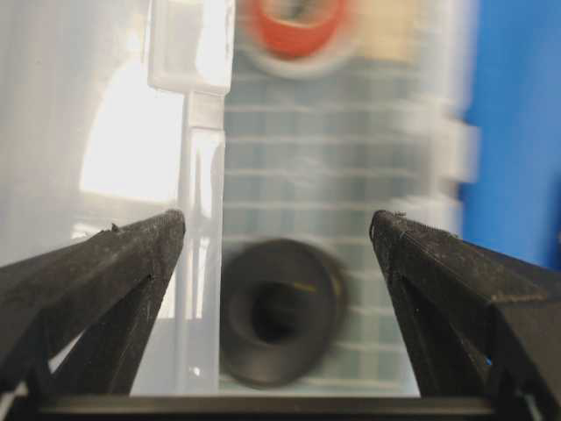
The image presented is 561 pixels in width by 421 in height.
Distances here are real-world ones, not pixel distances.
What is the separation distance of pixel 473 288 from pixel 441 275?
0.50 inches

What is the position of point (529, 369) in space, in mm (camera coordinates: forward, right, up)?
(88, 41, -26)

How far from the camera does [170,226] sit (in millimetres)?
156

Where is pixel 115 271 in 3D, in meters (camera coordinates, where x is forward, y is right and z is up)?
(0.118, -0.033, -0.014)

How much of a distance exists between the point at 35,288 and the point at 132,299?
1.64 inches

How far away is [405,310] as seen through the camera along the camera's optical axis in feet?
0.457

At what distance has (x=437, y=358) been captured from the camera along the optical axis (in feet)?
0.417

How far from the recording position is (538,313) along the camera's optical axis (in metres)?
0.090

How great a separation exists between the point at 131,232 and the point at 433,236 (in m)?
0.074

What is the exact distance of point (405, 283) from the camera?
0.142 metres

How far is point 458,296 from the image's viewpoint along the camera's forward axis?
10.5cm

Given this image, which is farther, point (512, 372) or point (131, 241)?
point (131, 241)

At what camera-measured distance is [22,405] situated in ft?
0.279

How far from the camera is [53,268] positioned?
11.0cm

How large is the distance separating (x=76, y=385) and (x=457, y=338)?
87 mm

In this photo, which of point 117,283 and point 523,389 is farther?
point 117,283

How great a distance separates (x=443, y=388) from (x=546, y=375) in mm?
37

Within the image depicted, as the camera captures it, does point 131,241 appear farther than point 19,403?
Yes

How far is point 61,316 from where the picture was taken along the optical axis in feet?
0.313

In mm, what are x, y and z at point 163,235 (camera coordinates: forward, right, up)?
(150, -29, -8)
